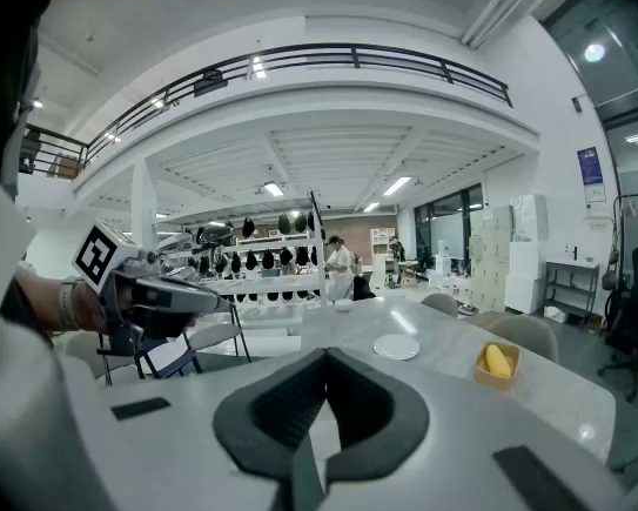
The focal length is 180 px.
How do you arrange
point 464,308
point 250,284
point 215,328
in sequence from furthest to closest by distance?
point 464,308 → point 250,284 → point 215,328

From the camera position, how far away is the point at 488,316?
197.3 centimetres

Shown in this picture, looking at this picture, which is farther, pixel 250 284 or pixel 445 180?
pixel 445 180

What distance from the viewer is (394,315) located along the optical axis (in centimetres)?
80.9

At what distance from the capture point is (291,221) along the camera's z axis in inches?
89.12

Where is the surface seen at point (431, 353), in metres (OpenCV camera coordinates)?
(0.363, 0.315, 0.463)

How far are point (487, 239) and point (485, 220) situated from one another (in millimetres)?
345

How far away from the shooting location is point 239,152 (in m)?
2.43

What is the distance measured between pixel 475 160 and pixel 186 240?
17.139 ft

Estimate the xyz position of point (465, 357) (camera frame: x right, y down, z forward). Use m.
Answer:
(0.448, 0.311, 0.393)

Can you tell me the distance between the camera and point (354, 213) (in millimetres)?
5834

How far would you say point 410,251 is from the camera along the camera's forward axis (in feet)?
17.04

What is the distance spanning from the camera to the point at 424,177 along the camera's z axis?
12.782 ft

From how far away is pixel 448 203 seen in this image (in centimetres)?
410.6

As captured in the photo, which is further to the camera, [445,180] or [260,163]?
[445,180]

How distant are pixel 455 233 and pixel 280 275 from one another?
4.38m

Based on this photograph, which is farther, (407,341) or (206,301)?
(407,341)

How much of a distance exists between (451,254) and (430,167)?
2285 millimetres

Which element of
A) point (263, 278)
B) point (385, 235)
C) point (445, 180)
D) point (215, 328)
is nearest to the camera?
point (215, 328)

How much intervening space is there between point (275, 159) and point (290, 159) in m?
0.40

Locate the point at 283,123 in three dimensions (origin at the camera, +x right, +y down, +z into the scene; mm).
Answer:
(-384, -1389, 1636)

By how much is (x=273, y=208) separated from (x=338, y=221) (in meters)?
3.91

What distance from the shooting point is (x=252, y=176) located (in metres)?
3.38
